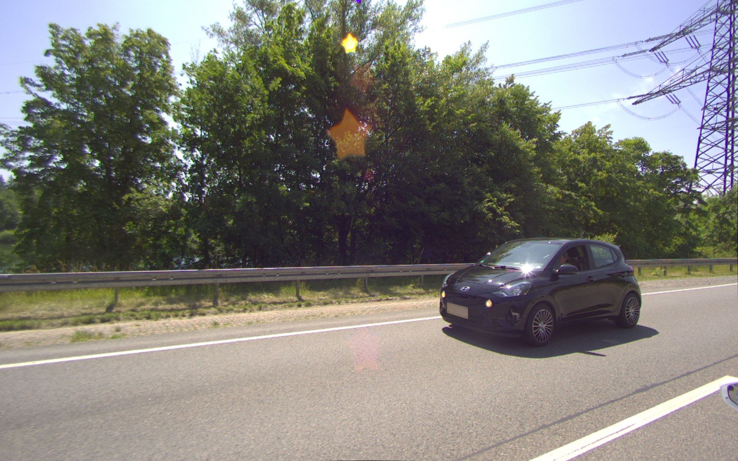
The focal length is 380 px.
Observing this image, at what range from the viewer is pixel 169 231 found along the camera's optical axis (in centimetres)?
1097

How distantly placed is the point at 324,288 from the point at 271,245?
5.94 metres

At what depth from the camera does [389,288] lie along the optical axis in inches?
429

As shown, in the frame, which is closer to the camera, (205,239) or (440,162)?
(205,239)

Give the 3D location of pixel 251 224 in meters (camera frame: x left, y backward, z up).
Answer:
(4.32, -13.63, 0.31)

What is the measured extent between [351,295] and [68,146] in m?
10.6

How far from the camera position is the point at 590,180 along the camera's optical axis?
85.5 ft

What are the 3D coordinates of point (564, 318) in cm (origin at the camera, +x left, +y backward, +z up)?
(-287, -564, -122)

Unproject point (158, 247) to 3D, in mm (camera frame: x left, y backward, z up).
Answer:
(7296, -12951, -467)

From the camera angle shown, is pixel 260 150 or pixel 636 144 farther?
pixel 636 144

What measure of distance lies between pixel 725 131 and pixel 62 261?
85.6 meters

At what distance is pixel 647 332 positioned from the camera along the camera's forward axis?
5869 millimetres

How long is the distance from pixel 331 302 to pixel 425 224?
1169cm

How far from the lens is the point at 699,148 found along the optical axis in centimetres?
6587

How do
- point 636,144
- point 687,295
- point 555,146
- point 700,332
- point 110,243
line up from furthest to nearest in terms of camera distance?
point 636,144, point 555,146, point 110,243, point 687,295, point 700,332

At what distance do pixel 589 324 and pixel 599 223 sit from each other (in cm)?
2274

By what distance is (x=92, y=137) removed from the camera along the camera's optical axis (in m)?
12.7

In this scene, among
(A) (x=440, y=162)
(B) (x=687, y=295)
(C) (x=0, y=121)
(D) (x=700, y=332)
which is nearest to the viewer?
(D) (x=700, y=332)

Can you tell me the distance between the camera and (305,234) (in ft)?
53.2

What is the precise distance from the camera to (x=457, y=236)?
1718cm

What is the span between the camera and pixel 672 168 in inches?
1177

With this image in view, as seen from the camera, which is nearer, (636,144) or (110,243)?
(110,243)

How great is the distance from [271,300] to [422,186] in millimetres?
8675
